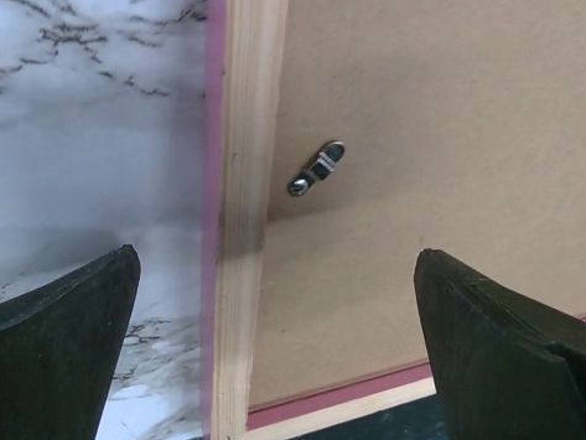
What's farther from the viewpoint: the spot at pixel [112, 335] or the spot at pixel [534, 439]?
spot at pixel [112, 335]

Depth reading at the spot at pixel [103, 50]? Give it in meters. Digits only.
0.125

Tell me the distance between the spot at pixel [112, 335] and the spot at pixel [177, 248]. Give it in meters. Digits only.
0.045

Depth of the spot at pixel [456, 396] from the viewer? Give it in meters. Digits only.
0.114

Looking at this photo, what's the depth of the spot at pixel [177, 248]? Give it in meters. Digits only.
0.167

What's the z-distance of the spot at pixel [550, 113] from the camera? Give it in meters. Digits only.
0.191

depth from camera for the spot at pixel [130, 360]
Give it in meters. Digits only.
0.187

